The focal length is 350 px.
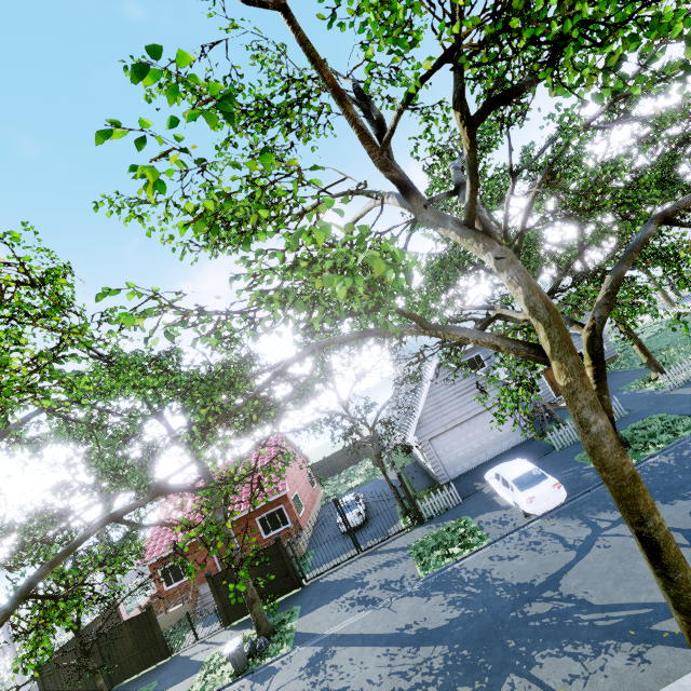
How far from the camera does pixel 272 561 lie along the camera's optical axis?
55.5ft

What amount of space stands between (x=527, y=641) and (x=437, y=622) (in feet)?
9.40

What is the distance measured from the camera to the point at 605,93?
4.20 meters

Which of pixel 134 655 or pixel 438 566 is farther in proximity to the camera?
pixel 134 655

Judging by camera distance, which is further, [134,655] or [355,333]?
[134,655]

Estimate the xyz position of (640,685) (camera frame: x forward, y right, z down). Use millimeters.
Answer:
(6395, 5465, 6285)

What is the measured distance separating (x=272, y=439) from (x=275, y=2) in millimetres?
26498

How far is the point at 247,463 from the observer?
5.68 m

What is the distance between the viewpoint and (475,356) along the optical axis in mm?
27891

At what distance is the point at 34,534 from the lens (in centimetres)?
1455

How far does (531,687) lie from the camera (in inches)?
287

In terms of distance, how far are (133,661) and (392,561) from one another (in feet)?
44.4

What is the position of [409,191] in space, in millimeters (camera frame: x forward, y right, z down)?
(6359, 1182, -2832)

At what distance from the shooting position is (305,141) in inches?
321

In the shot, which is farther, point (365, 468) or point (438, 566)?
point (365, 468)

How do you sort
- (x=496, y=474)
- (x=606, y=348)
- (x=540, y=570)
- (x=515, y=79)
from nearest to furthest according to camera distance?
1. (x=515, y=79)
2. (x=540, y=570)
3. (x=496, y=474)
4. (x=606, y=348)

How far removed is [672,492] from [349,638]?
1138cm

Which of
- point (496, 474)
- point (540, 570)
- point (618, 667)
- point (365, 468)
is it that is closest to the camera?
point (618, 667)

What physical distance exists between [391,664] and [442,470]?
409 inches

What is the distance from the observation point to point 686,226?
5.84 metres

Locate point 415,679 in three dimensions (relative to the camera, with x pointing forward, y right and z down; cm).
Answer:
(885, 178, 856)

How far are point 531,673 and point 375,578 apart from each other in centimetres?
780

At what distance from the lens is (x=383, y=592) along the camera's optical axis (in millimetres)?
13242
